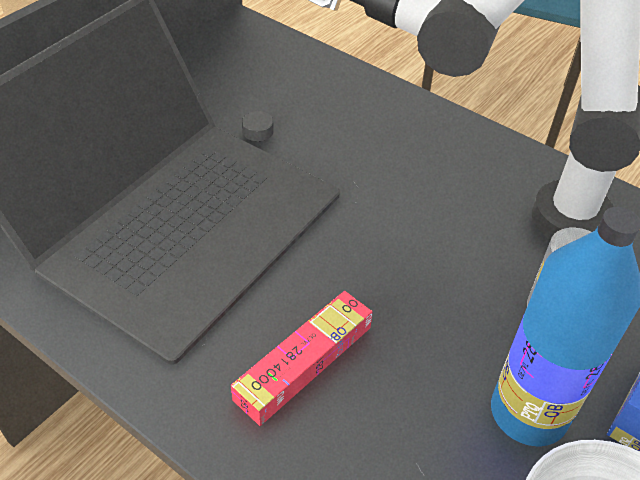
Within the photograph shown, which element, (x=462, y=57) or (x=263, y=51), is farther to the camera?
(x=263, y=51)

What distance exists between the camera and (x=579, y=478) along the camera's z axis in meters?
0.75

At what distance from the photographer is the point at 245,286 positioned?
0.92 metres

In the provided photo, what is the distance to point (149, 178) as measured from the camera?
1.04 m

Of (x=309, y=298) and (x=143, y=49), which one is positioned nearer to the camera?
(x=309, y=298)

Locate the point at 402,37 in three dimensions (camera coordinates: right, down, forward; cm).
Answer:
(28.5, -69.9, 252.8)

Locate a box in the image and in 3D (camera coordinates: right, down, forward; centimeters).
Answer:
[301, 357], at (-2.1, 13.2, 82.2)

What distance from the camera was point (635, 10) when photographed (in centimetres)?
77.3

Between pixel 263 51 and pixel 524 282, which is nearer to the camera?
pixel 524 282

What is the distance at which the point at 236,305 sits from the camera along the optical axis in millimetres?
912

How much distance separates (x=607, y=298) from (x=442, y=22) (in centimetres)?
35.1

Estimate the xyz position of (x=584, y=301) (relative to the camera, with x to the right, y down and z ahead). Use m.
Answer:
(0.224, 0.052, 0.621)

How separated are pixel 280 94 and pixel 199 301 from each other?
0.44 m

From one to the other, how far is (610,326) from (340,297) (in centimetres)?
33.7

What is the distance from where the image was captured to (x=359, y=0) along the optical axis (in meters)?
0.86

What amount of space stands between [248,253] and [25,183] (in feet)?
0.95

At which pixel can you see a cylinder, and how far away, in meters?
[257, 126], 1.110 meters

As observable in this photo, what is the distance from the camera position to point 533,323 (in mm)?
682

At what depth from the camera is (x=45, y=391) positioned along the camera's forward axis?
148.4 cm
